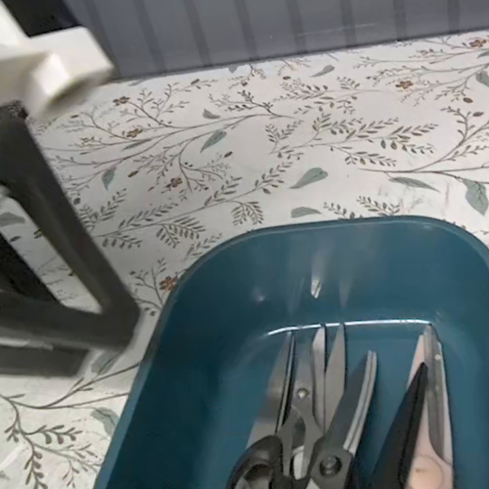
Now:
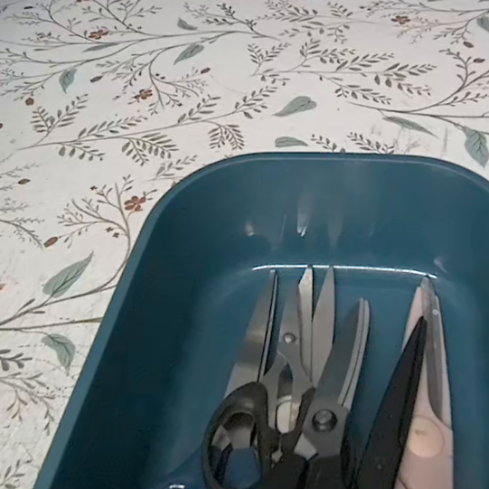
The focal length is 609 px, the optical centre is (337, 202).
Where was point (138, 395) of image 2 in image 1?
[167, 455]
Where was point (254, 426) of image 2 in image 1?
[271, 475]
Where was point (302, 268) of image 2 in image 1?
[316, 328]
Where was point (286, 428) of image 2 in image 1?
[299, 475]
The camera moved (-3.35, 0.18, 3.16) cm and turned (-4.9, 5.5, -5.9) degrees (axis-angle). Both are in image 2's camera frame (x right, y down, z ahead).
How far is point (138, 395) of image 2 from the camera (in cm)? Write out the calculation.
In image 1: (167, 455)
Lens distortion: small, but non-square pixels can throw off triangulation
Estimated depth ≈ 24.3 cm
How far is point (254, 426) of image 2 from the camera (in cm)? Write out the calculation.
In image 1: (271, 475)
Lens distortion: small, but non-square pixels can throw off triangulation
Estimated depth ≈ 24.5 cm
